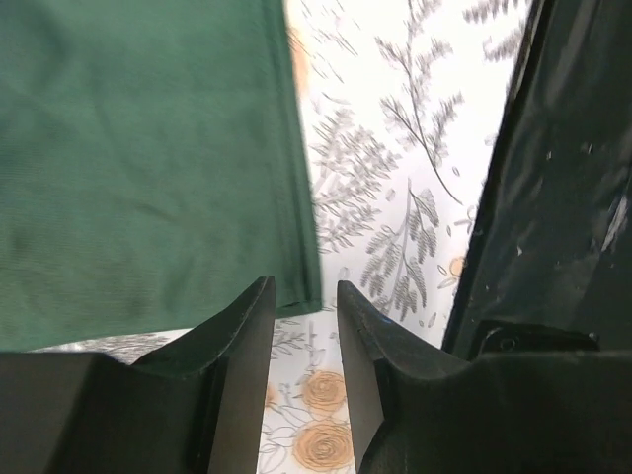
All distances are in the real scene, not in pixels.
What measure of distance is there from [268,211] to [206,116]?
0.053 m

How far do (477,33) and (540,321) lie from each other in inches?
6.12

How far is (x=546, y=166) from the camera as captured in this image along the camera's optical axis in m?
0.190

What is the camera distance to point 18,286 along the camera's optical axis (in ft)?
0.656

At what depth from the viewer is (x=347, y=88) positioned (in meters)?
0.176

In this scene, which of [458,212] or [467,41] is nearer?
[467,41]

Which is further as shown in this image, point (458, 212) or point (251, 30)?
point (458, 212)

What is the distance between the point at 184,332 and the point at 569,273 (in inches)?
8.31

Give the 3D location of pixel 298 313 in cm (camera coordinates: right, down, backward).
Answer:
(-0.5, 3.9, -20.7)

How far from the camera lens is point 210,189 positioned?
18.7 cm

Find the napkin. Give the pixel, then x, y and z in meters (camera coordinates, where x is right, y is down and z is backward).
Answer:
[139,159], at (-0.080, -0.038, -0.183)

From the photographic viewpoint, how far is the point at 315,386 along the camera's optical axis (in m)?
0.223

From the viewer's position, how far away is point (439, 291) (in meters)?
0.207

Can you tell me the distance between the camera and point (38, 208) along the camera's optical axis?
0.188m

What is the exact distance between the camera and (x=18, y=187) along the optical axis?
0.607 ft

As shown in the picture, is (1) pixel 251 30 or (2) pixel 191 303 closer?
(1) pixel 251 30

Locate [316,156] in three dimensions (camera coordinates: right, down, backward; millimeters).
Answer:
(4, -40, -185)

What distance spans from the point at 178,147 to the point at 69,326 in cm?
11.6
